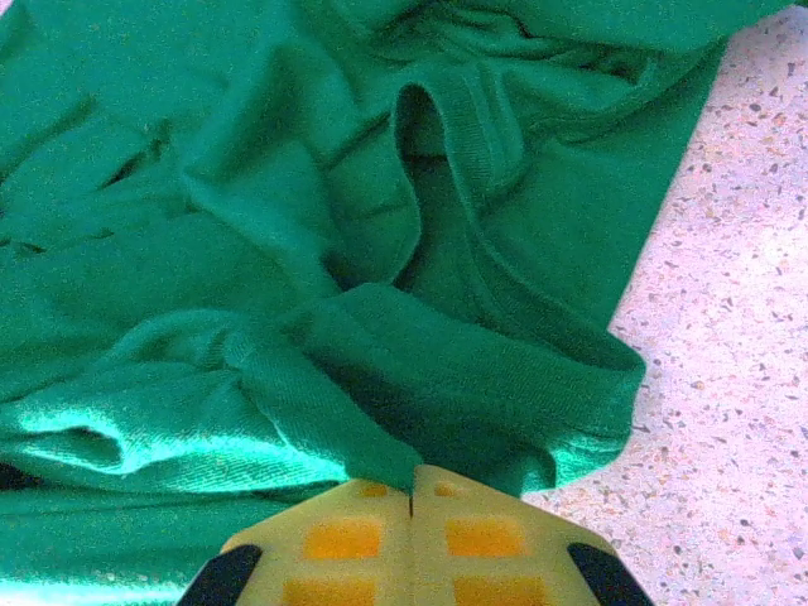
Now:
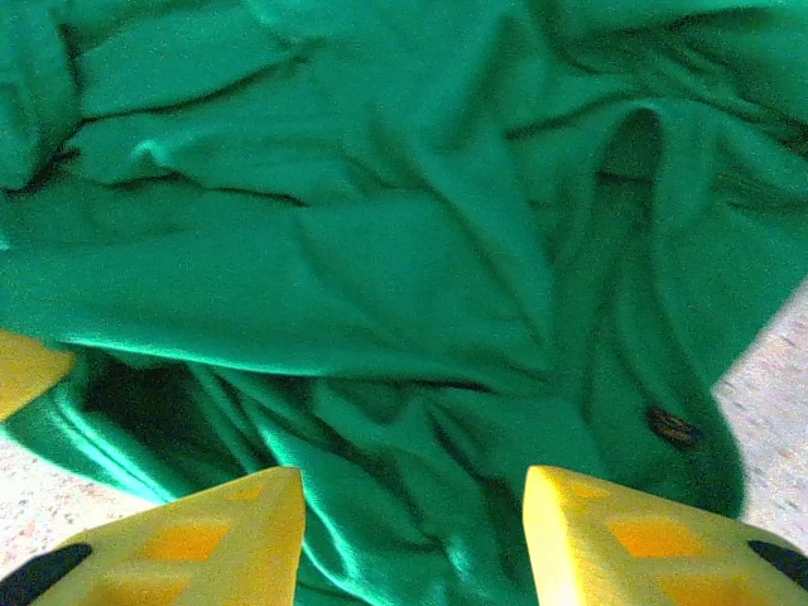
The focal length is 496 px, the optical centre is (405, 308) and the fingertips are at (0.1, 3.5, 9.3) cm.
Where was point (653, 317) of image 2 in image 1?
[508, 283]
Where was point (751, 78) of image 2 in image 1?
[522, 17]
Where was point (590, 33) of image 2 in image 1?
[375, 30]
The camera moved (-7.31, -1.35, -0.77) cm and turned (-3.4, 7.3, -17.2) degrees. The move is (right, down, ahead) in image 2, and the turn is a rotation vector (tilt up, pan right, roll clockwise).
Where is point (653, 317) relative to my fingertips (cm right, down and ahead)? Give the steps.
Same point in image 1: (508, 283)
Lens distortion: small
Corrected for the turn = (508, 283) rotated by (3.4, -7.3, 17.2) degrees = (452, 276)
Disparity in x = 452 - 653 = -201 px
Pixels from centre = 452 - 405 = 47 px
Depth = (focal length × move right - pixels from centre × move ahead) / disparity = (496 × (-7.31) - 47 × (-0.77)) / (-201) = (-3625.76 - (-36.19)) / (-201) = -3589.57 / (-201) = 17.9 cm
Right of the camera = (x - centre x) × depth / focal length = (653 - 405) × 17.9 / 496 = 8.9 cm
Down from the camera = (y - centre y) × depth / focal length = (317 - 308) × 17.9 / 496 = 0.3 cm
From the fingertips = (right, down, depth) - fingertips = (8.9, 0.3, 17.9) - (0.1, 3.5, 9.3) = (8.8, -3.2, 8.6) cm
Between the fingers? no
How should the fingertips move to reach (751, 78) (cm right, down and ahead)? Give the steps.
Same point in image 1: (522, 17)
Lens distortion: small
Corrected for the turn = (522, 17) rotated by (3.4, -7.3, 17.2) degrees = (545, 26)
Disparity in x = 545 - 751 = -206 px
Pixels from centre = 545 - 405 = 140 px
Depth = (focal length × move right - pixels from centre × move ahead) / disparity = (496 × (-7.31) - 140 × (-0.77)) / (-206) = (-3625.76 - (-107.8)) / (-206) = -3517.96 / (-206) = 17.1 cm
Right of the camera ≈ 12.1 cm
Down from the camera ≈ -8.0 cm
From the fingertips = (right, down, depth) - fingertips = (12.1, -8.0, 17.1) - (0.1, 3.5, 9.3) = (12.0, -11.5, 7.8) cm
Between the fingers? no
